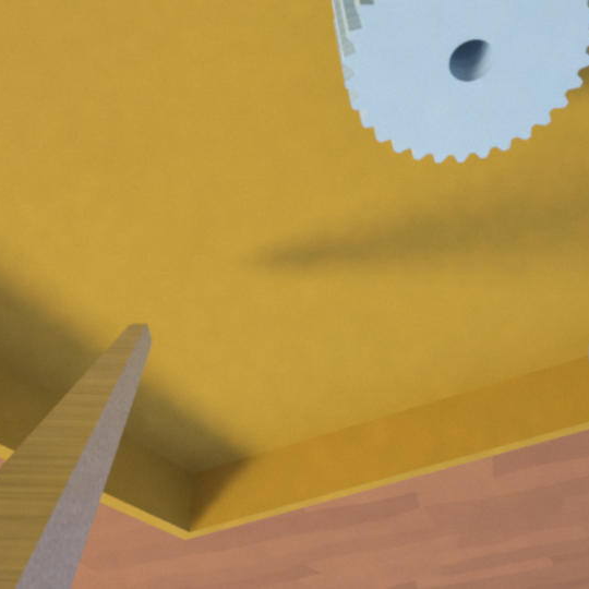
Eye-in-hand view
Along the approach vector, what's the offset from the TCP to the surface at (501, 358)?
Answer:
0.038 m
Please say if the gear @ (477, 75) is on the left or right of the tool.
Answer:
Right
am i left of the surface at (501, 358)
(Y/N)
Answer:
Y
